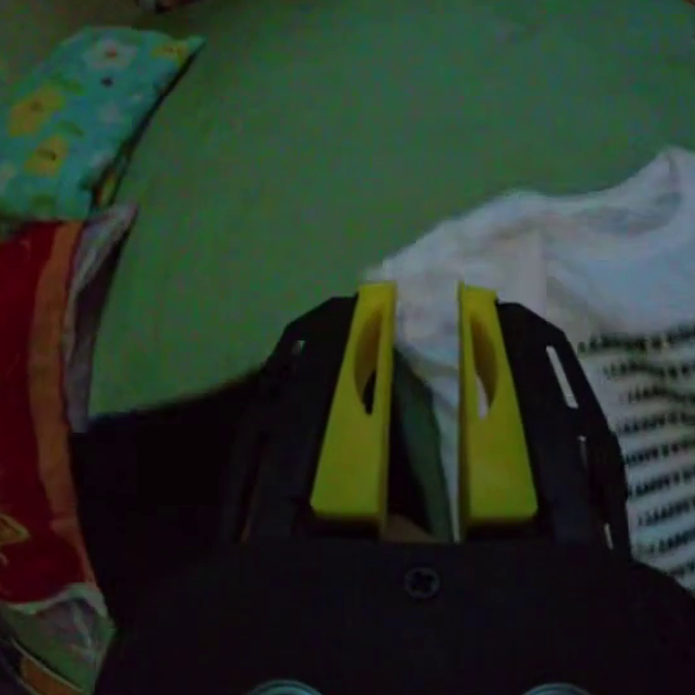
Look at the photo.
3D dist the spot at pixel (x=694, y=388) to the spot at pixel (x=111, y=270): 928 mm
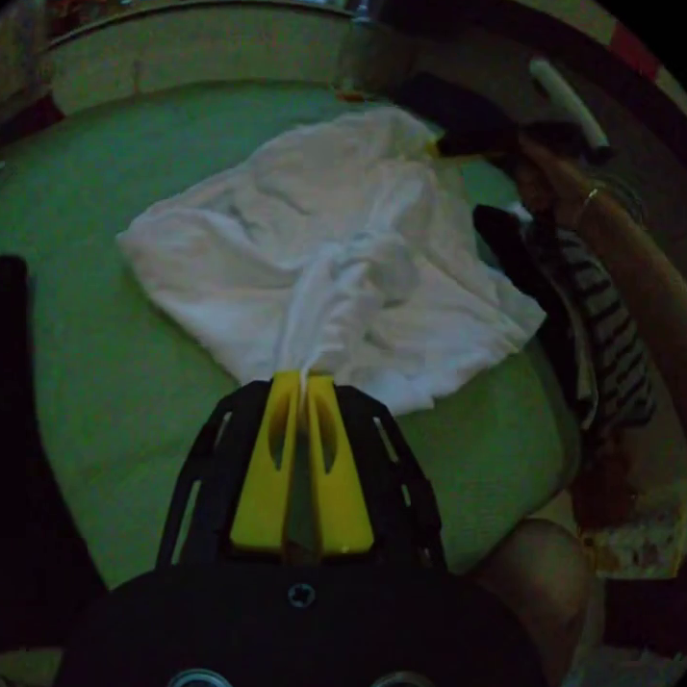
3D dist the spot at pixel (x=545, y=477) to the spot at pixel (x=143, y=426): 584 mm
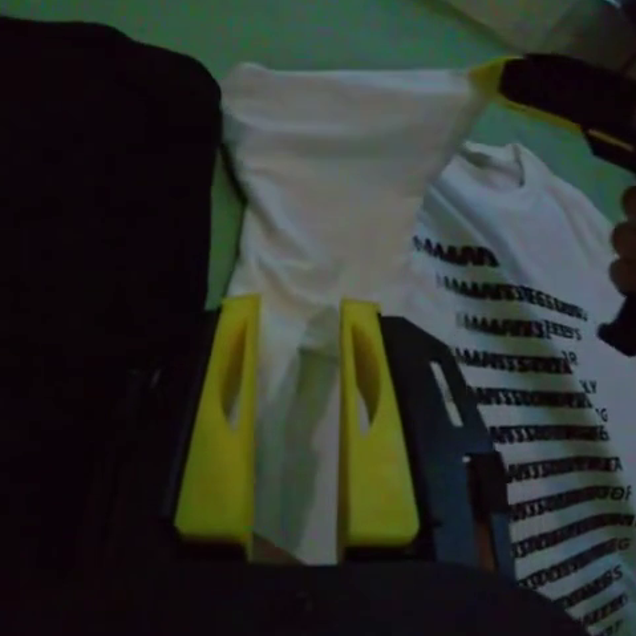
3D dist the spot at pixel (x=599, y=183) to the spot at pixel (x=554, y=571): 1009 mm
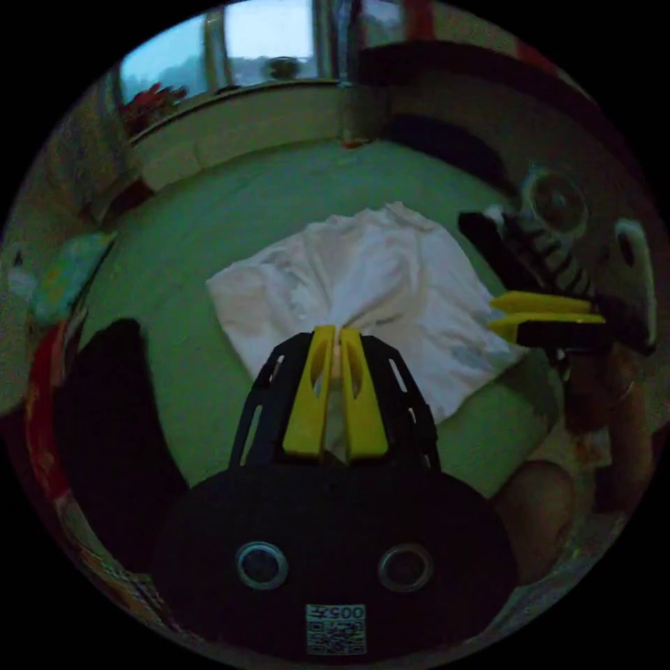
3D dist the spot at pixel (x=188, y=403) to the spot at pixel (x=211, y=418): 50 mm
